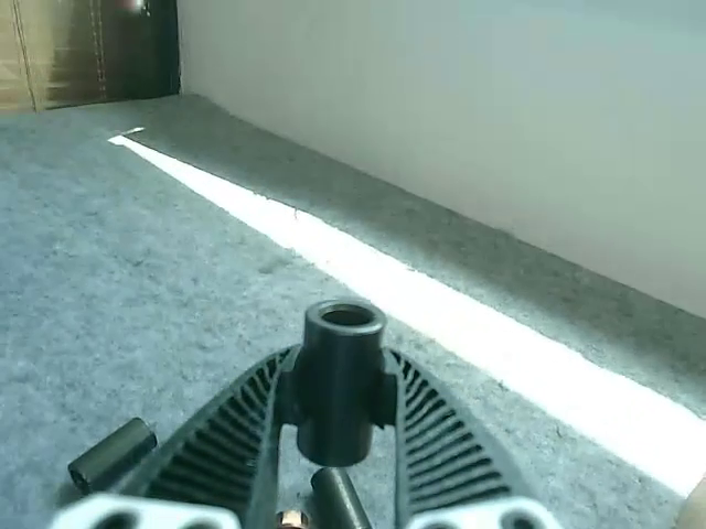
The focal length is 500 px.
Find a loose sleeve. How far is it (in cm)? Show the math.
Position in the image: (111, 454)
Endpoints: (101, 441), (124, 473)
Apparent span = √((124 - 101)² + (473 - 441)²) = 39 px
Physical span ≈ 1.8 cm
Depth = focal length × physical span / apparent span = 500 × 1.8 / 39 = 23.1 cm
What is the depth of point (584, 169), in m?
0.438
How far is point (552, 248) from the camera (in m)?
0.478
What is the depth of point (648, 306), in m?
0.420
